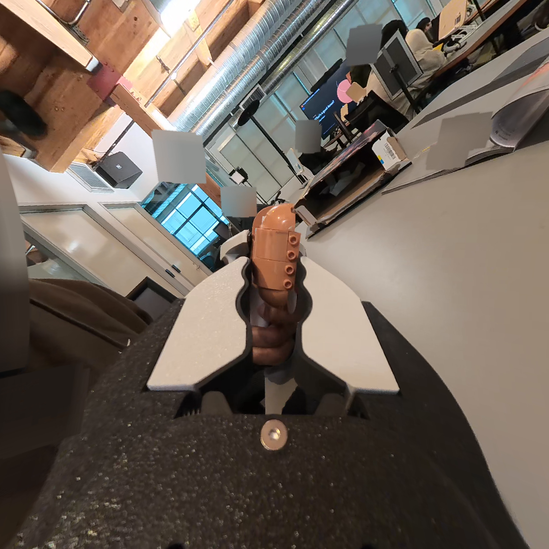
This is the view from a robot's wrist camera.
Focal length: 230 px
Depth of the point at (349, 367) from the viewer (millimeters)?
It's roughly 69 mm from the lens.
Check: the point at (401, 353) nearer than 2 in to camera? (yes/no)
No
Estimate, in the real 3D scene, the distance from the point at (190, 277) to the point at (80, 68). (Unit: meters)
About 2.673 m apart.
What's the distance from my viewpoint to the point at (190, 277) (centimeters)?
376.1 cm or so.
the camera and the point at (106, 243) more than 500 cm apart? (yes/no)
No
